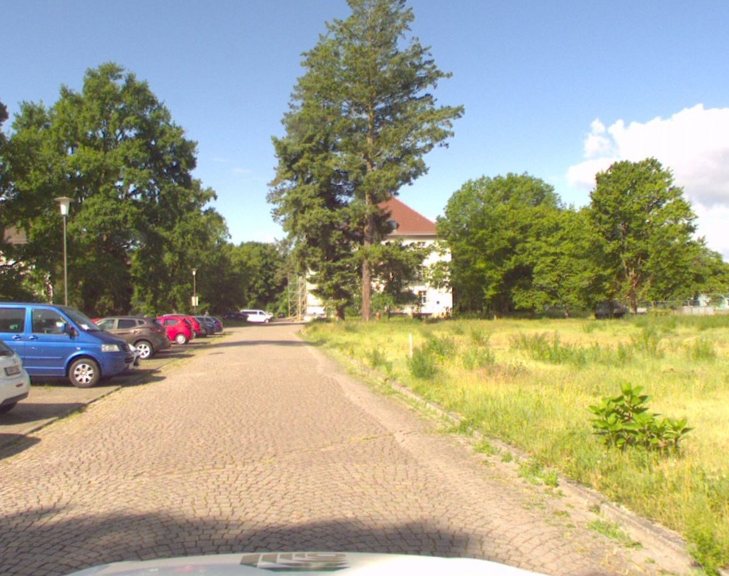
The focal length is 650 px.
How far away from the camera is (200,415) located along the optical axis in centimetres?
945

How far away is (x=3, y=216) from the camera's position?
52758mm

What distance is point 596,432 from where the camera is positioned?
262 inches

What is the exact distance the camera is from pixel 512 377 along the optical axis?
40.6 ft

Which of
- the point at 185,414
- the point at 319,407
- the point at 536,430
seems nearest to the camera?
the point at 536,430

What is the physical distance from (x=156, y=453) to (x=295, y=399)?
4.40 metres

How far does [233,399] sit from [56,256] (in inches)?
1834

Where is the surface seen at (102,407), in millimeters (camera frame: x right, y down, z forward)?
(-4789, 2138, 11173)

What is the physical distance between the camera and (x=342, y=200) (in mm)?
62416

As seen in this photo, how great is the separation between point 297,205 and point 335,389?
4396 centimetres

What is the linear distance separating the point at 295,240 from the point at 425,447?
178 feet

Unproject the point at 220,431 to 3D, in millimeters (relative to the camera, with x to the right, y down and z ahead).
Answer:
(-1882, 1822, 8120)

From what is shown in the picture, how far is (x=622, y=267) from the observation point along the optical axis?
47.9 m

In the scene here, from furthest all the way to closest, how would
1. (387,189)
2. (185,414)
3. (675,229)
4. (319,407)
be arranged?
(387,189) → (675,229) → (319,407) → (185,414)

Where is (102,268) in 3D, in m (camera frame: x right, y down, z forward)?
(-24.99, -1.84, 58.55)

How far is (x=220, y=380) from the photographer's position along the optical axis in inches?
570

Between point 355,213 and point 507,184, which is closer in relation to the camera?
point 355,213

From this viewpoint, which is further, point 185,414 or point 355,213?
point 355,213

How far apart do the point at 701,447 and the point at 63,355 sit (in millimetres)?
12533

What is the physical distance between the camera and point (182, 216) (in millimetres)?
66637

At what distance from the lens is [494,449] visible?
7.44 m

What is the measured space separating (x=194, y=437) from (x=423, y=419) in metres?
3.47

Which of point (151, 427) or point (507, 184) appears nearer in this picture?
point (151, 427)
